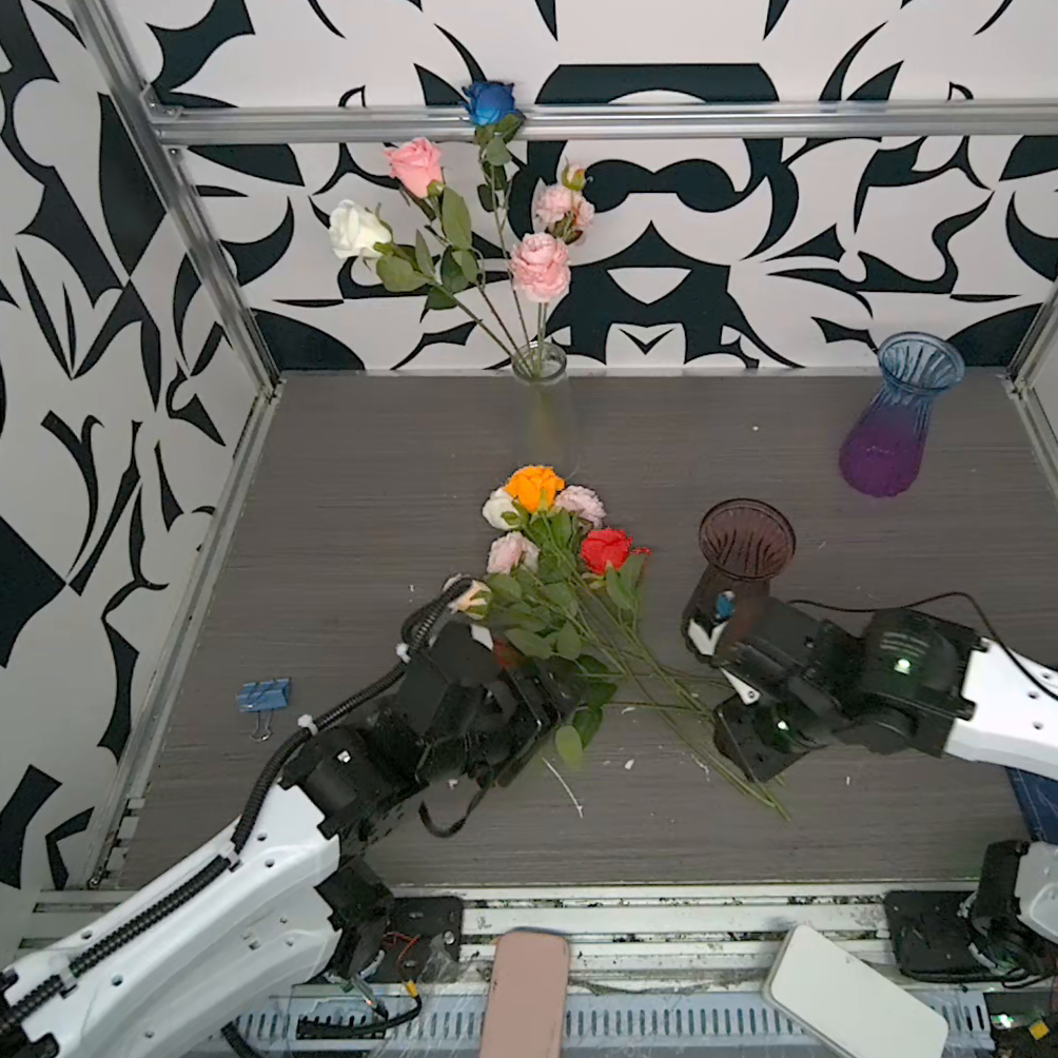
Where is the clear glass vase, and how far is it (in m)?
(537, 361), 0.999 m
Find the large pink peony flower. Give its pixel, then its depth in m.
(540, 262), 0.881 m
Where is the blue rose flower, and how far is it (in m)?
(493, 105), 0.884 m
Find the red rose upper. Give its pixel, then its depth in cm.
(605, 550), 97.8 cm
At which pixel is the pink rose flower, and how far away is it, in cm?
(419, 163), 84.2 cm
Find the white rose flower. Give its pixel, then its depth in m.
(356, 230), 0.766 m
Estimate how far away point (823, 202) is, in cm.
107.8
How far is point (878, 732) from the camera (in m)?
0.493
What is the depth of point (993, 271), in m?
1.156
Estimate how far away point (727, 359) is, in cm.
127.1
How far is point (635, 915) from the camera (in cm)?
77.6
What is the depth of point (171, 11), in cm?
87.6
